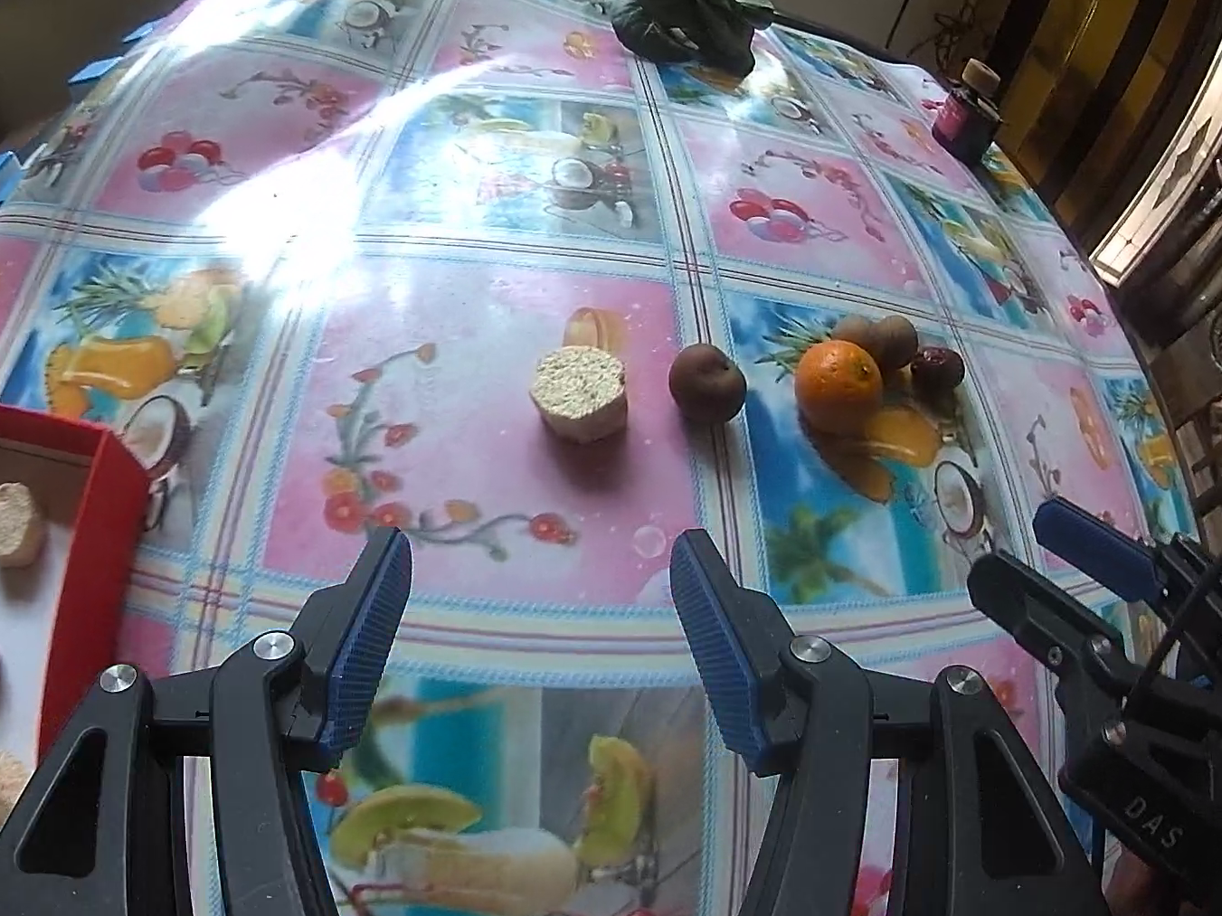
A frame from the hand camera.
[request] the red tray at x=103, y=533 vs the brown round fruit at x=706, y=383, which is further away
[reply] The brown round fruit
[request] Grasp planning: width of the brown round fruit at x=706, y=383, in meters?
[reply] 0.023 m
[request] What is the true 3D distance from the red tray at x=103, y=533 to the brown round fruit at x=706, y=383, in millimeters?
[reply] 181 mm
